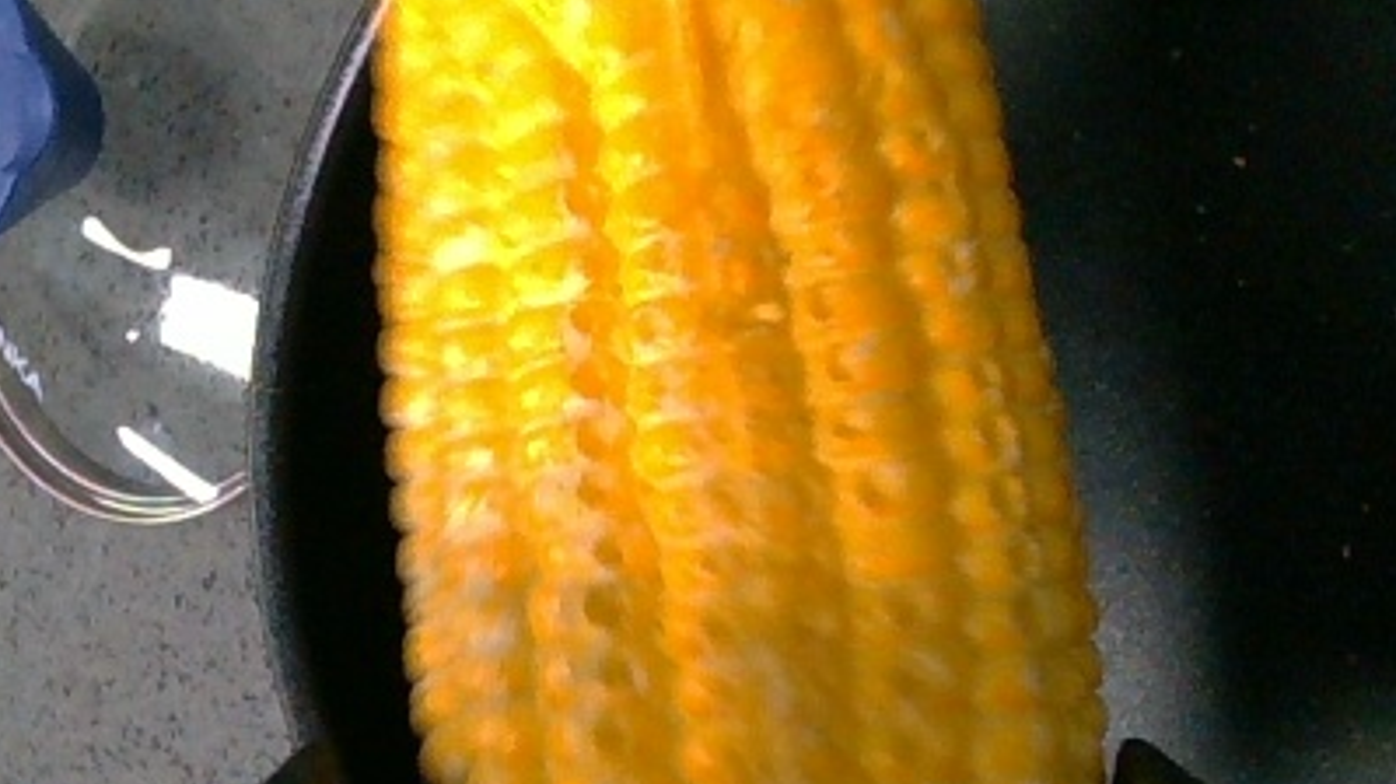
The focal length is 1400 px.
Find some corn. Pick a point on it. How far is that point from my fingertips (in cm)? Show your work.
Where the fingertips would meet: pixel (688, 774), depth ~ 10.0 cm
Corn: pixel (753, 663), depth ~ 8.5 cm
Ahead = object depth - fingertip depth = 8.5 - 10.0 = -1.5 cm
Right of the fingertips ~ 0.3 cm
Down from the fingertips ~ -1.0 cm
Total distance = sqrt(ahead**2 + right**2 + down**2) = sqrt((-1.5)**2 + 0.3**2 + (-1.0)**2) = 1.8 cm
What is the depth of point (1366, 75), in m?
0.173
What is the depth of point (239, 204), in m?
0.301
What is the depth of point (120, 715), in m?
0.334
